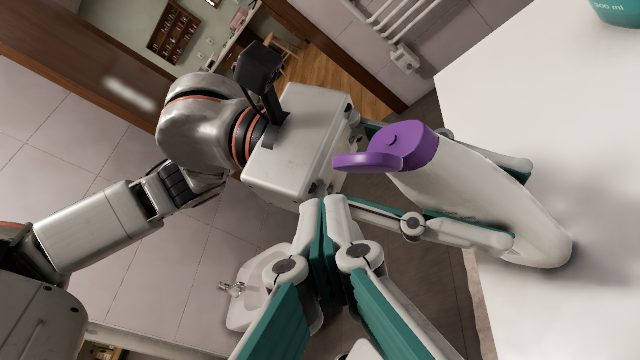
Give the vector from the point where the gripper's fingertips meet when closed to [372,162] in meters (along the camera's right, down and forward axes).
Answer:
(0.023, -0.034, 0.010)

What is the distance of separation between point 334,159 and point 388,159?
0.123 feet

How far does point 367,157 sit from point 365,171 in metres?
0.028

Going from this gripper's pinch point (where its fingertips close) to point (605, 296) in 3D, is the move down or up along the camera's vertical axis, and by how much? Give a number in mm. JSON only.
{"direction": "down", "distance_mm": 56}

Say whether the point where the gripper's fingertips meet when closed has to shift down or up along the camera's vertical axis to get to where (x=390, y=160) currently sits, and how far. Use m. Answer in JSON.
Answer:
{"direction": "up", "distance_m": 0.035}

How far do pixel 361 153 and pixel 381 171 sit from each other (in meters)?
0.023

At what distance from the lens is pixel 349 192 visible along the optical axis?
6.955 ft

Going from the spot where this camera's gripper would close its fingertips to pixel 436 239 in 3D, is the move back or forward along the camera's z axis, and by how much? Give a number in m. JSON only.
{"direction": "forward", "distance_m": 0.068}

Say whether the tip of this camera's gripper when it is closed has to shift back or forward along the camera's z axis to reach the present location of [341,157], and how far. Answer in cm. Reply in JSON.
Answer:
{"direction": "forward", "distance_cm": 2.8}

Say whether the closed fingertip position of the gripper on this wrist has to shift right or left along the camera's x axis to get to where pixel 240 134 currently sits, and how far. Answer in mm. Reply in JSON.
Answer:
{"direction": "left", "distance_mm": 70}

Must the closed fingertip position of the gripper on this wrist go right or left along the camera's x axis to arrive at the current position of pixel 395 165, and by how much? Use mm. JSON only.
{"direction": "right", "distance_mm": 36}

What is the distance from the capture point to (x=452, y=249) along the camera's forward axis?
1.359 metres

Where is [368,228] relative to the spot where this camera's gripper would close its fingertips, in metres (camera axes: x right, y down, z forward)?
(0.249, 0.228, 1.647)

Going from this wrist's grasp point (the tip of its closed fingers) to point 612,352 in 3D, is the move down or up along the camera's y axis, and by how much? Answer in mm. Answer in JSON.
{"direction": "down", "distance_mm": 87}

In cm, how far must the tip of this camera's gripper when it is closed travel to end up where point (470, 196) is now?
9.7

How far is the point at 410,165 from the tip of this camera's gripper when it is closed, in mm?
68

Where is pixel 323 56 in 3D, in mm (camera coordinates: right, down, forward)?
(38, -1347, 3797)

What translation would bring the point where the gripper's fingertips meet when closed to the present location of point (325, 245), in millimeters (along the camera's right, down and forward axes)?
(-2, 0, -38)

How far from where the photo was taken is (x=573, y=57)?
35.2 centimetres

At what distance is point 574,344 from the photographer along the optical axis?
24.3 centimetres
